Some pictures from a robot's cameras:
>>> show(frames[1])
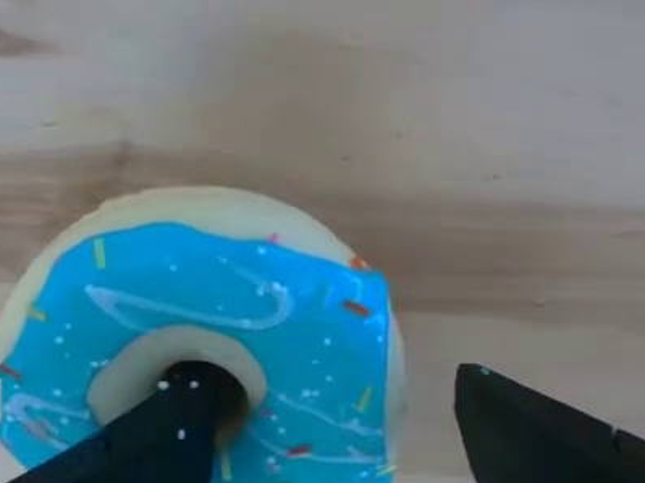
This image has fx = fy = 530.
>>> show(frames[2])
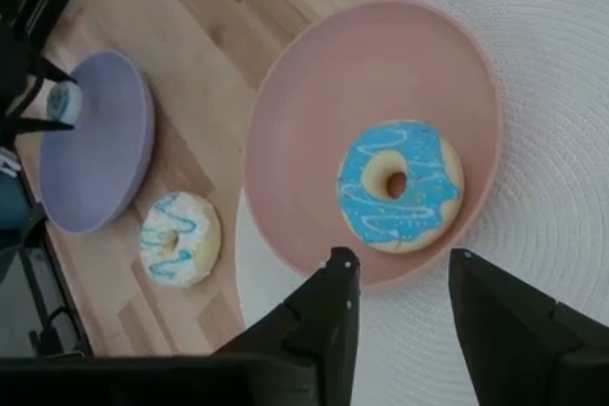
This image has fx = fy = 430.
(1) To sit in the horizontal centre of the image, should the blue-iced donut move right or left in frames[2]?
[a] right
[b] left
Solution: [b] left
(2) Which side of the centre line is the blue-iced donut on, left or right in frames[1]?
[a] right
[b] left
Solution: [b] left
